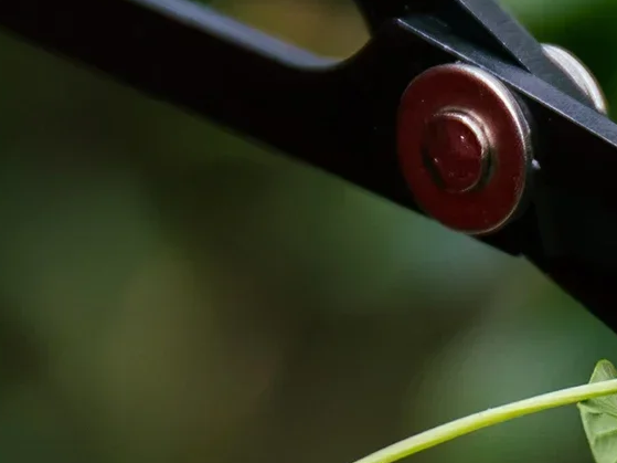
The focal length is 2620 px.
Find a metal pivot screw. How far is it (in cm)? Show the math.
Position in the image: (464, 148)
Endpoints: (439, 66), (488, 231)
Size in pixels = sqrt((488 - 439)^2 + (231 - 66)^2) = 172 px
Physical size ≈ 1.4 cm
Depth = focal length * physical size / size in pixels = 2620 * 1.4 / 172 = 21.3 cm
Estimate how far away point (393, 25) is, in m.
0.23
